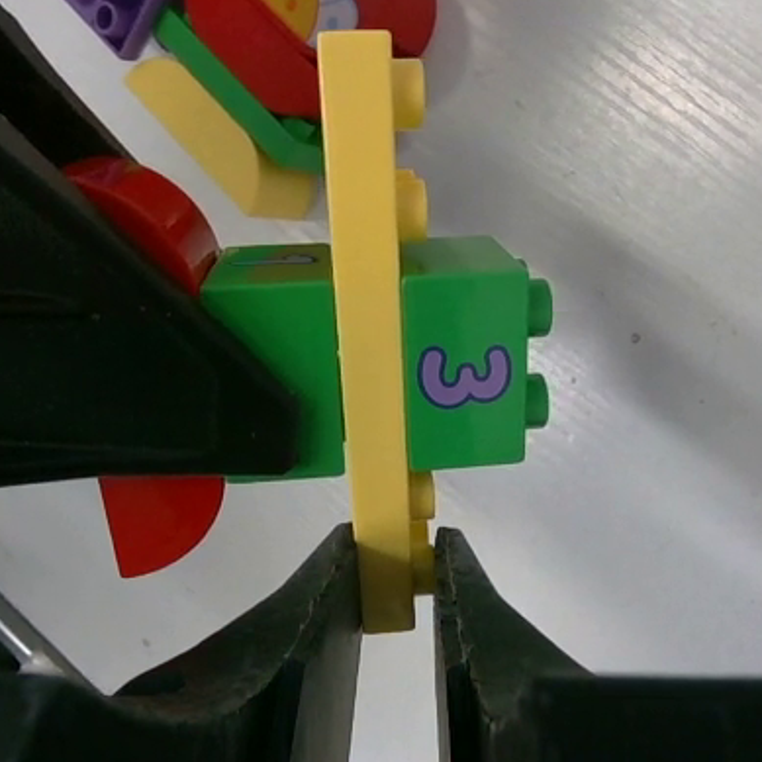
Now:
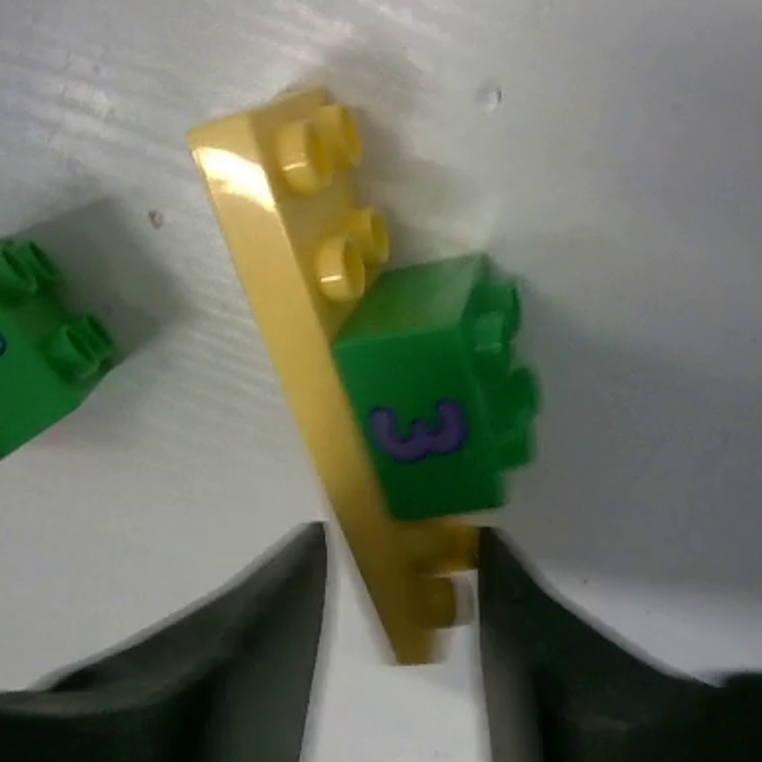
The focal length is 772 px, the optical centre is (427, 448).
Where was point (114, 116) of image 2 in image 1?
[641, 278]
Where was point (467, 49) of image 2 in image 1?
out of view
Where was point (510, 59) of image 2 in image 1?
out of view
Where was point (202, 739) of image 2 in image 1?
on the gripper
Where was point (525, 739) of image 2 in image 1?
on the gripper
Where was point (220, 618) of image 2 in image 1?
on the gripper
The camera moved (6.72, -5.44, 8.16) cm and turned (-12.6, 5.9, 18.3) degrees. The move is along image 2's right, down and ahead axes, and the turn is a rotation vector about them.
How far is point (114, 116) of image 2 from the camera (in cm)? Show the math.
Match in image 1: (641, 278)
Lens distortion: small
Without the rotation = (641, 278) rotated by (12.6, -5.9, -18.3) degrees = (477, 44)
Parallax in x = 477 - 114 = 363 px
Pixels from centre = 477 - 427 = 50 px
Depth = (focal length * move right - pixels from centre * move ahead) / parallax = (772 * 6.72 - 50 * 8.16) / 363 = (5187.84 - 408) / 363 = 4779.84 / 363 = 13.2 cm
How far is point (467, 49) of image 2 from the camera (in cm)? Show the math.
Match in image 1: out of view, so can't triangulate
Depth ~ 11.4 cm
